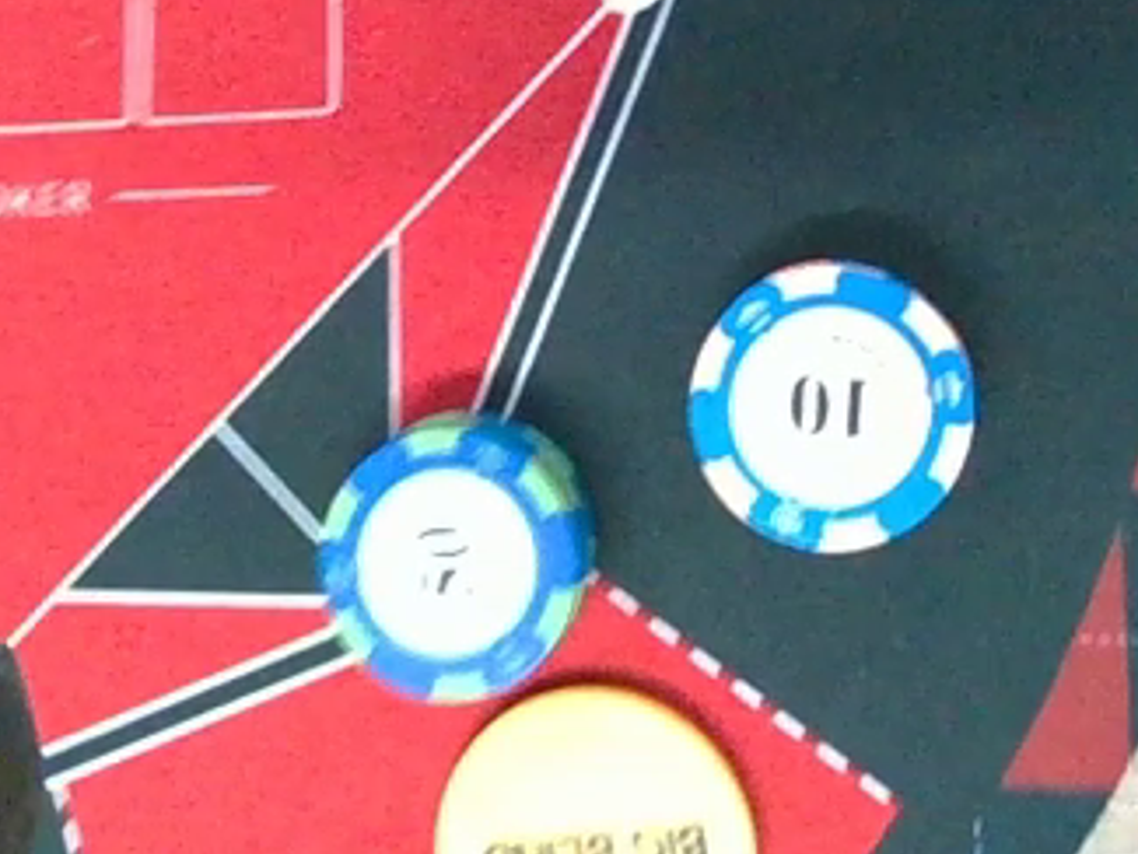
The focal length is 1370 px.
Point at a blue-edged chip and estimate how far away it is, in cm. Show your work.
Location: (828, 407)
Edge pixels: (833, 264), (833, 551)
Apparent size = 551 − 264 = 287 px
Real size ≈ 4.1 cm
Distance from the camera = focal length × real size / apparent size = 1370 × 4.1 / 287 = 19.6 cm
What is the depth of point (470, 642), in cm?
20.1
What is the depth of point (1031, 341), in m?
0.20
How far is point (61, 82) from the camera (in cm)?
23.8
